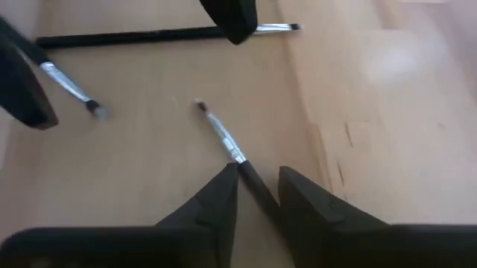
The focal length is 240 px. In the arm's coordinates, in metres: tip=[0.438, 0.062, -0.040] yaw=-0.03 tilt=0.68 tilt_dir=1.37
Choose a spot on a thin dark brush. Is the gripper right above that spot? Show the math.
Thin dark brush: pixel (226, 140)
Spot straight below the gripper: (258, 177)
Error right in the picture: about -0.015 m
Error up in the picture: about 0.019 m
Picture right, in the arm's axes = (cos(yaw), sin(yaw)) = (cos(-0.03), sin(-0.03)) = (1.000, -0.030)
Picture up, in the arm's axes = (-sin(yaw), cos(yaw)) = (0.030, 1.000)
Move = error right * picture right + error up * picture up = -0.015 * (1.000, -0.030) + 0.019 * (0.030, 1.000) = (-0.014, 0.019) m
Target = tip + move = (0.438, 0.062) + (-0.014, 0.019) = (0.424, 0.081) m
Distance to move = sqrt((-0.014)^2 + 0.019^2) = 0.024 m
Lined up (within 0.02 m)? 0.024 >= 0.02, so no
